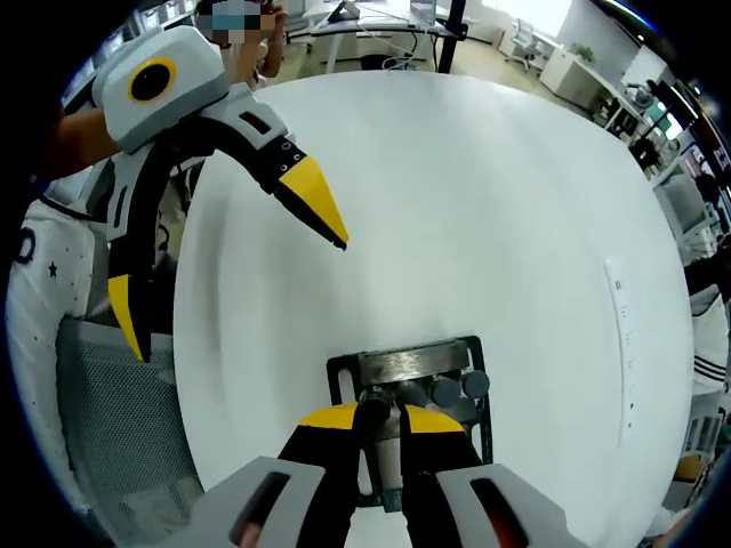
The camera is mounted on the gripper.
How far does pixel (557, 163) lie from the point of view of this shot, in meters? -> 0.287 meters
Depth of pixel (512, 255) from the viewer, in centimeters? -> 23.4 centimeters
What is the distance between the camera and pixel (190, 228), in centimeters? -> 23.3 centimeters
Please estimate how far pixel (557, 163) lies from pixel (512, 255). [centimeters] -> 24.8 centimeters
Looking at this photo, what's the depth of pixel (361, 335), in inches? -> 8.2 inches
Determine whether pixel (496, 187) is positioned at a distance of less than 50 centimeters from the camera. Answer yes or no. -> Yes
